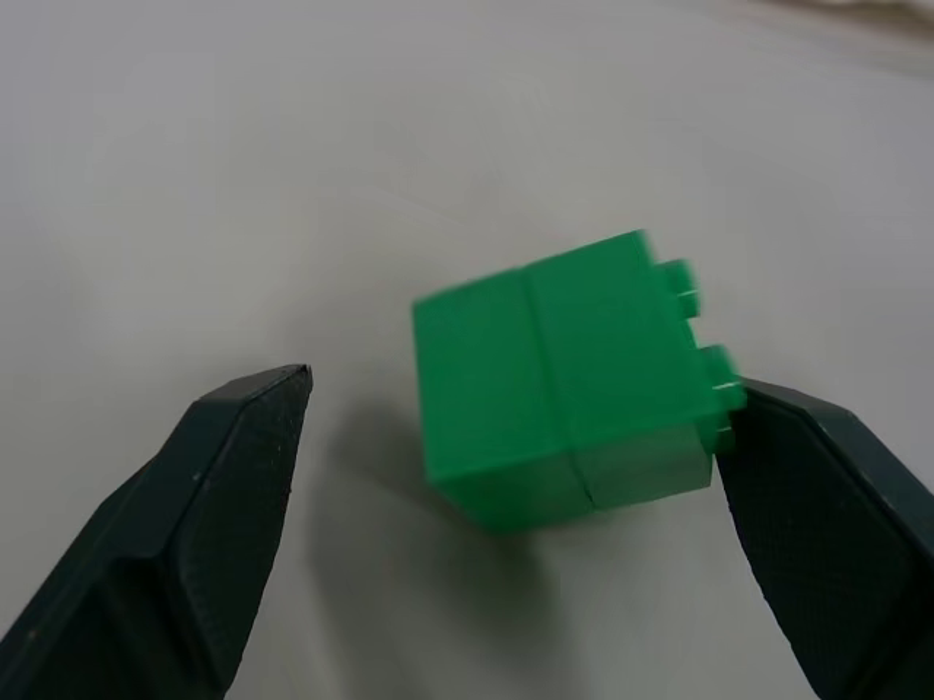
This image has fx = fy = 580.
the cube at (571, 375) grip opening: 4.4 centimeters
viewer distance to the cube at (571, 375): 8.1 centimeters
